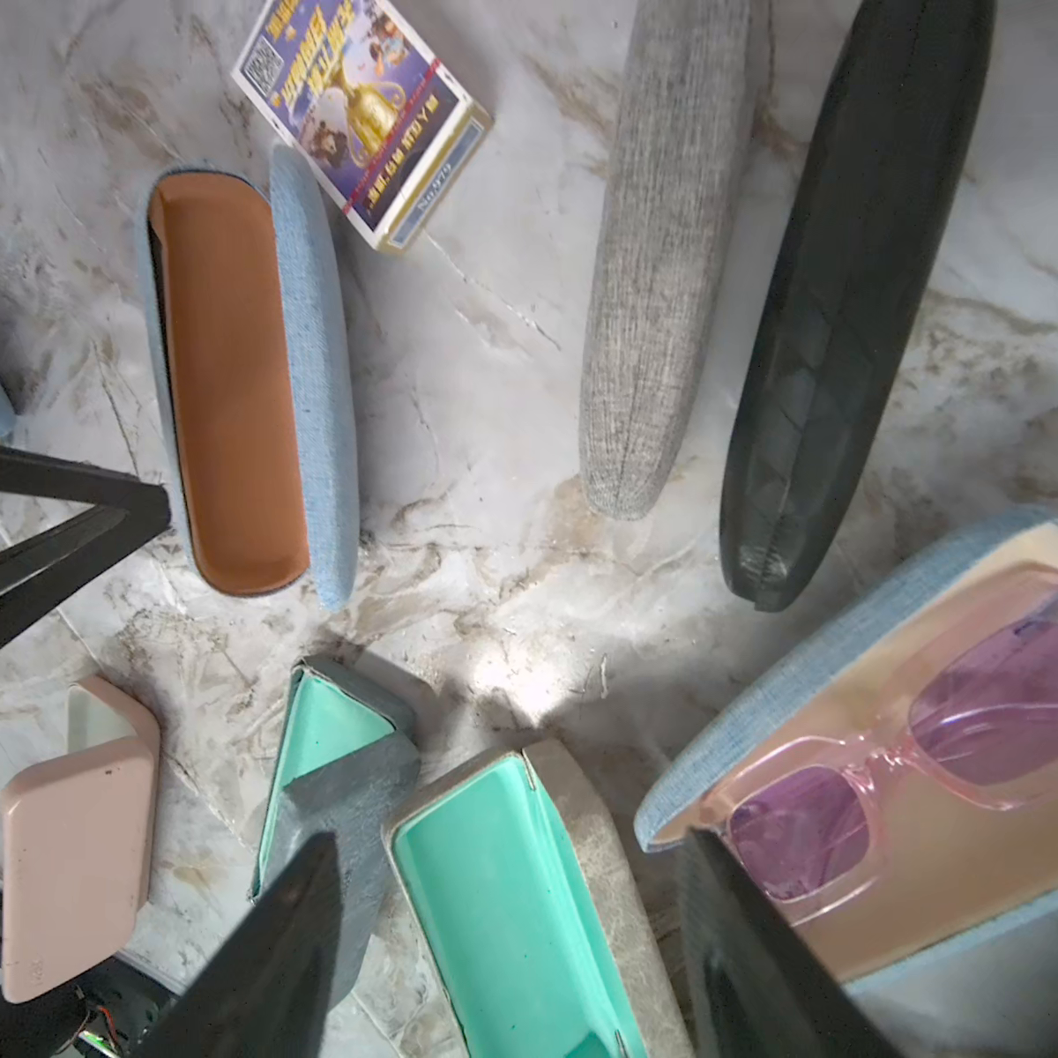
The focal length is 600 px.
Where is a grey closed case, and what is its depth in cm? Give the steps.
Pixel: (668, 276)
Opposite edges: (599, 243), (724, 264)
Size in the image = sqrt((724 - 599)^2 + (264 - 243)^2) = 127 px
True size: about 3.3 cm
Distance from the camera = focal length * true size / size in the image = 600 * 3.3 / 127 = 15.6 cm
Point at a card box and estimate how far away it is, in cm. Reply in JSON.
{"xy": [365, 119], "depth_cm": 21.6}
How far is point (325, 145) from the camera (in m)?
0.223
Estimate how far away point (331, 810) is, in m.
0.227
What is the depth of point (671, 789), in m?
0.194
